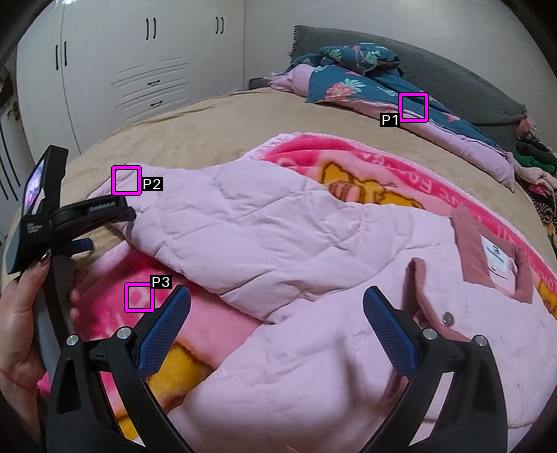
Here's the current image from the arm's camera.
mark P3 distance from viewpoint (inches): 6.8
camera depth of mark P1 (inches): 29.8
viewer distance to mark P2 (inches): 12.8
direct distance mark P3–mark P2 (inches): 10.5
